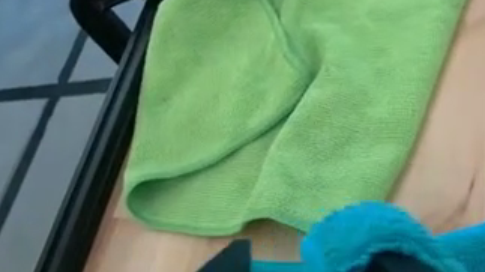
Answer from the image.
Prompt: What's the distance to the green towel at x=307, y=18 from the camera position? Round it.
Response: 31 centimeters.

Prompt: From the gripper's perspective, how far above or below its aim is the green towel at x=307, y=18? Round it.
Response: Up by 4 centimeters.

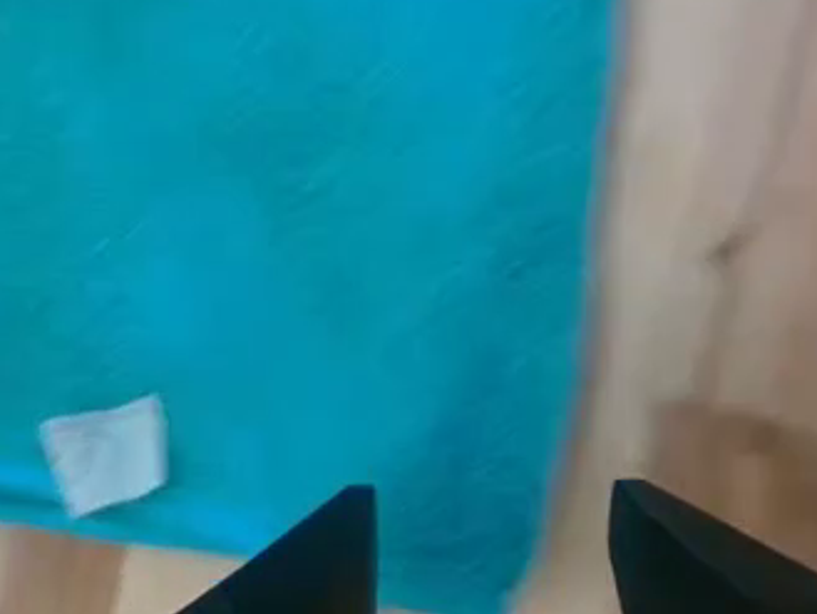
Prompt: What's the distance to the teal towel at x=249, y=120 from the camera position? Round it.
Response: 15 centimeters.

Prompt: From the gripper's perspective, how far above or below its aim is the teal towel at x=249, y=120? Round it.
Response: Up by 5 centimeters.

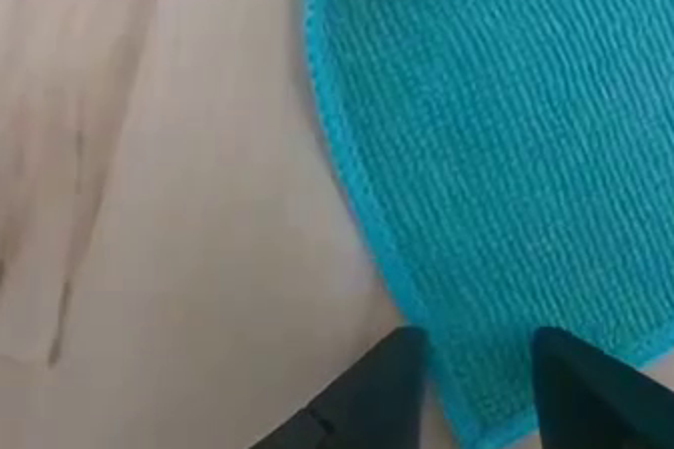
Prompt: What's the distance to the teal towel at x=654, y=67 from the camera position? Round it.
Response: 10 centimeters.

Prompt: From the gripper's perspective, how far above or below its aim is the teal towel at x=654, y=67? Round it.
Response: Up by 5 centimeters.

